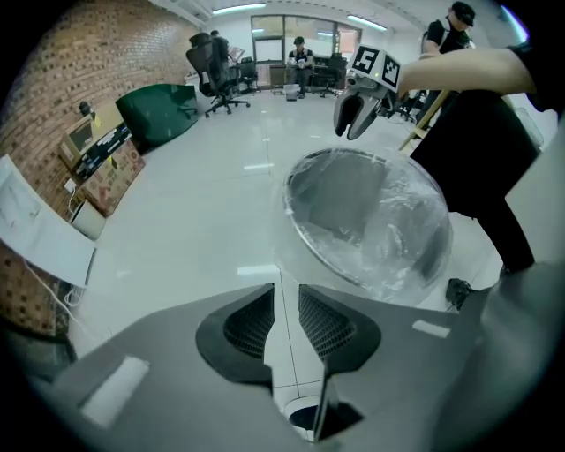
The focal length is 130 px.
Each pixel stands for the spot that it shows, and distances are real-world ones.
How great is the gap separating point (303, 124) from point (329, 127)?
9.76 inches

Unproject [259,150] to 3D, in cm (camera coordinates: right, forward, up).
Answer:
(-16.0, 78.4, 45.6)

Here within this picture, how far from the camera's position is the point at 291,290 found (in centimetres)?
35.8

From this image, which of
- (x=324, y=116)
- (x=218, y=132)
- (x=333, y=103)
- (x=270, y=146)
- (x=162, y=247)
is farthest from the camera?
(x=333, y=103)

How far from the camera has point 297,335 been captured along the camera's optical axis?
29.4cm

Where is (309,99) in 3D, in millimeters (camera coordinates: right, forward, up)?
(471, 1947, 2297)

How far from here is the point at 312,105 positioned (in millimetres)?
1599

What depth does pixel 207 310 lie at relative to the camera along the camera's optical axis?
2.43 inches

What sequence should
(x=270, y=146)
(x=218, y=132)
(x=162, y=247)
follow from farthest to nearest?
(x=218, y=132) → (x=270, y=146) → (x=162, y=247)

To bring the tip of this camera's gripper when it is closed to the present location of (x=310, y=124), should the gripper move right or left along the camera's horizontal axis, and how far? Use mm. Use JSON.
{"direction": "right", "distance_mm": 239}

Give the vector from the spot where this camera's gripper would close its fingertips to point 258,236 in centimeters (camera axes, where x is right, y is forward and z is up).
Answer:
(-9.8, 34.7, 0.4)

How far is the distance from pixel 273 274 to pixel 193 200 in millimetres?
505

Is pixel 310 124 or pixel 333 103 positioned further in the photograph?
pixel 333 103

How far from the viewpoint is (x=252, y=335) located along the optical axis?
76 mm

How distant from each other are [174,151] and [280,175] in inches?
42.56

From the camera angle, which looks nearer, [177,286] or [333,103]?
[177,286]

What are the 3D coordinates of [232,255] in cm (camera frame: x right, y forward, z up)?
(-17.1, 41.8, -11.2)

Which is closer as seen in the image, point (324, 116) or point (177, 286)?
point (177, 286)

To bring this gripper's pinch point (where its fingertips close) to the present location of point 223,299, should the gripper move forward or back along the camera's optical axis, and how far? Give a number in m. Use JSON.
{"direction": "back", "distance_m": 0.033}

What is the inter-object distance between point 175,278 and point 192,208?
308mm

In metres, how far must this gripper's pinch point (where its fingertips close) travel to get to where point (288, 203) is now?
0.083

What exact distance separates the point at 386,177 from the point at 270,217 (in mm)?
384

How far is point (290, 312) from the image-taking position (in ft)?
1.069

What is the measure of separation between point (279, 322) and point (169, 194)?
2.639 feet

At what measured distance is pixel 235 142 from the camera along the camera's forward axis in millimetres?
872

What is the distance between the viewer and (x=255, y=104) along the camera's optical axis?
167.2 cm

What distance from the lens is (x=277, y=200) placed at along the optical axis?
54.4cm
